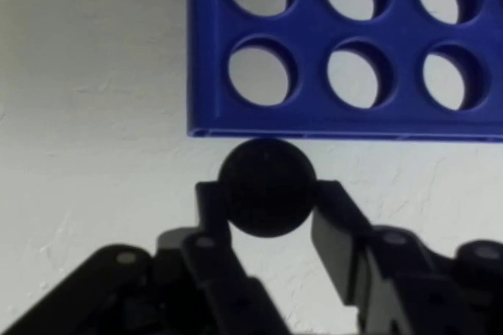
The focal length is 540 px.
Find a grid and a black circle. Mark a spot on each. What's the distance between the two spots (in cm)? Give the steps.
Grid: pixel (311, 117), depth ≈ 18.0 cm
Black circle: pixel (266, 187), depth ≈ 16.7 cm
Offset in the image plane ≈ 2.8 cm
Depth offset = 18.0 - 16.7 = 1.3 cm
Total distance = √(offset in the image plane² + depth offset²) = √(2.8² + 1.3²) = 3.1 cm
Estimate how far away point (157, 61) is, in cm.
28.1
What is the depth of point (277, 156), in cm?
16.7
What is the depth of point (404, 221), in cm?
33.3
